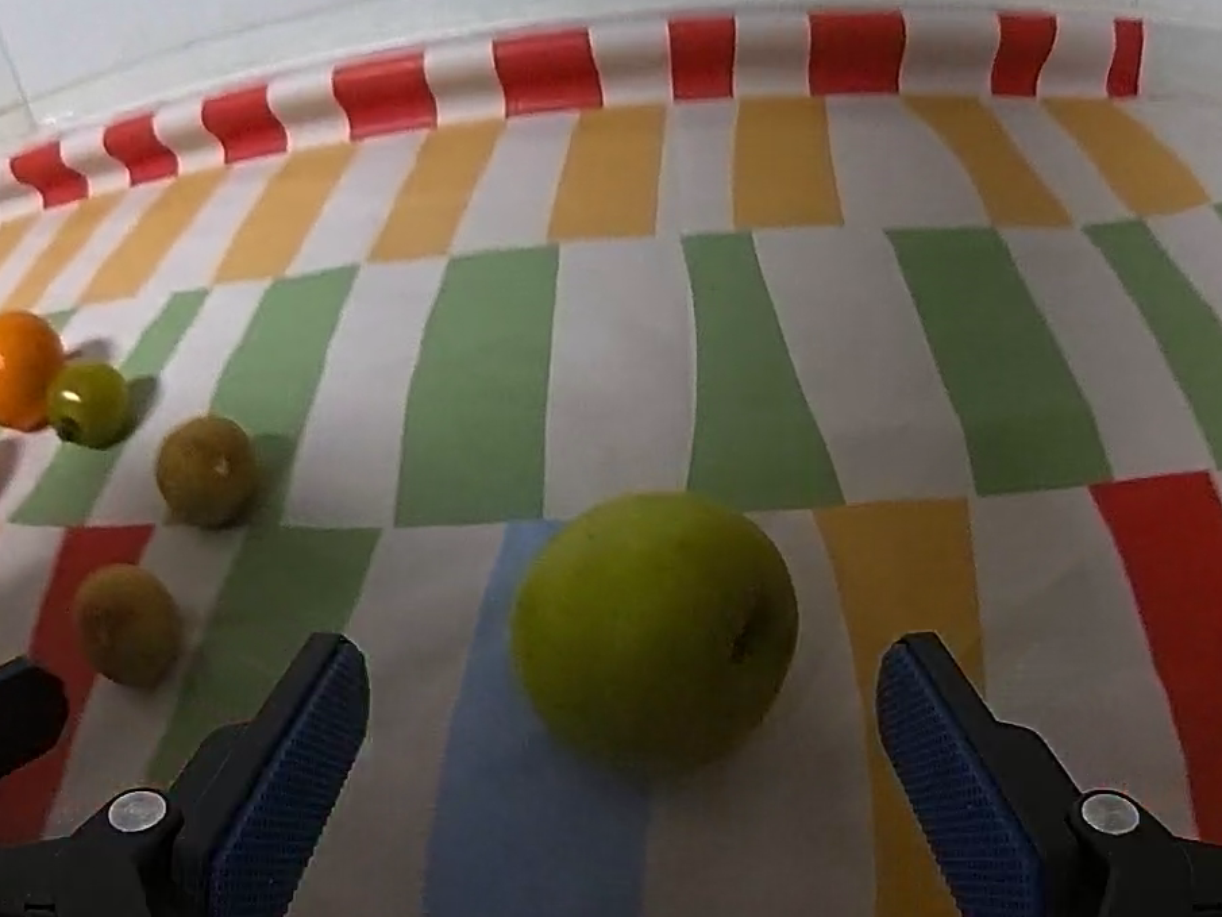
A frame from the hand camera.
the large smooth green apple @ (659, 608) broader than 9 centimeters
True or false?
false
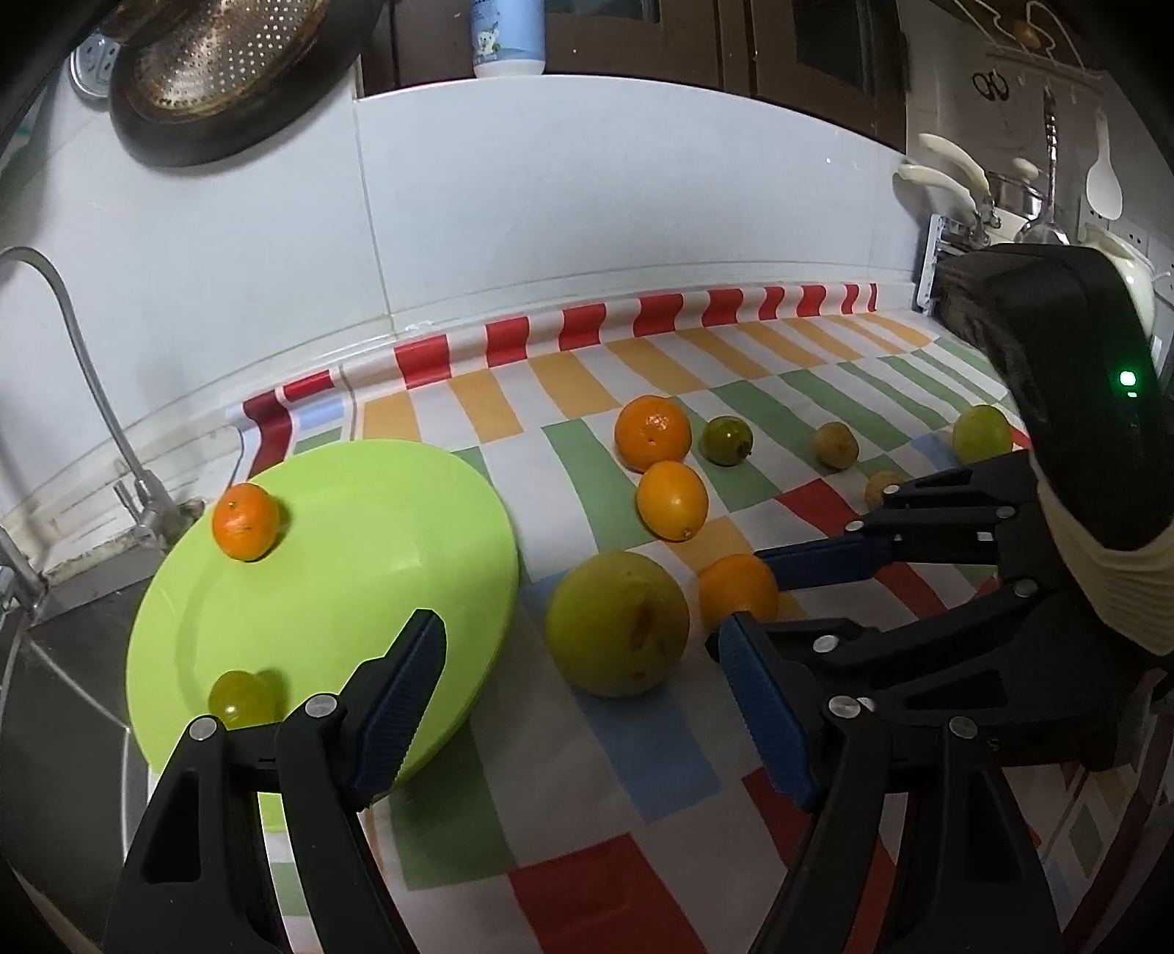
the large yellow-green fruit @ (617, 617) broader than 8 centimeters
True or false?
false
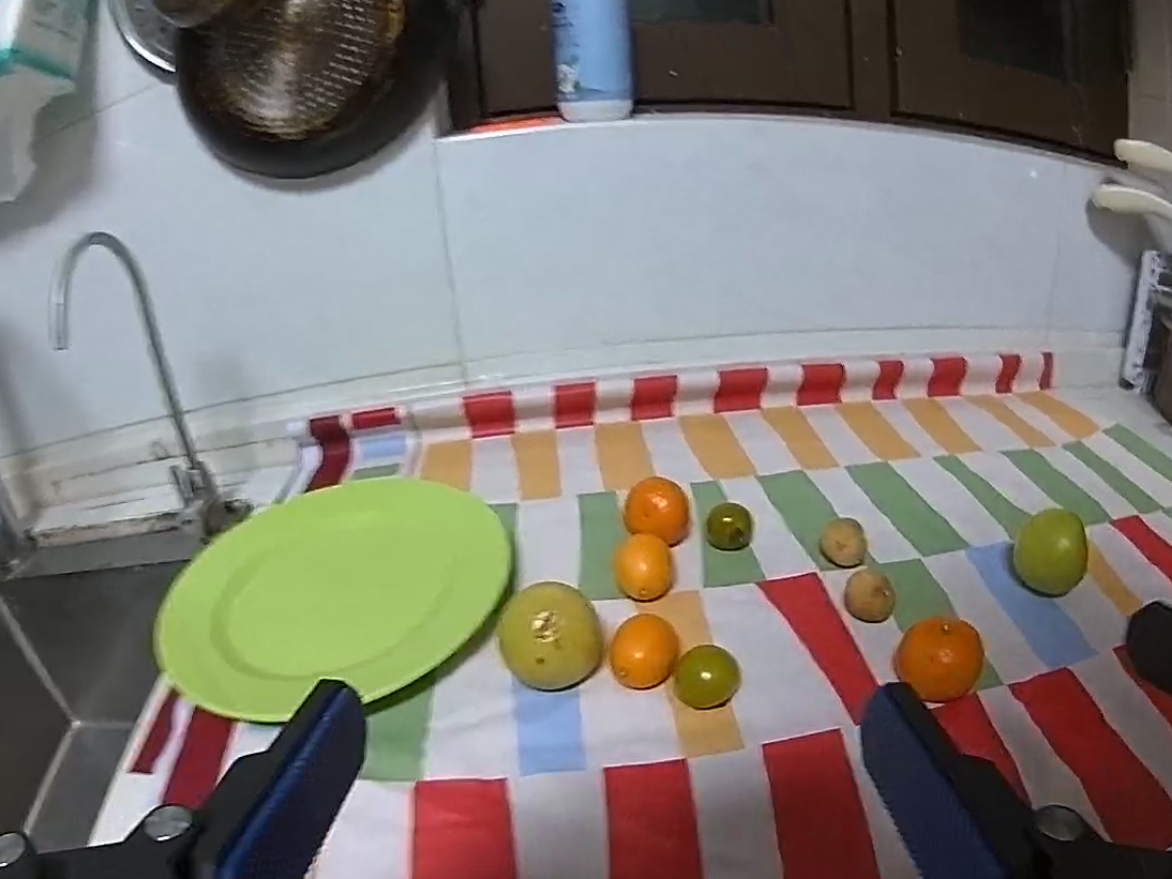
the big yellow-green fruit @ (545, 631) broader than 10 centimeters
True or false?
false
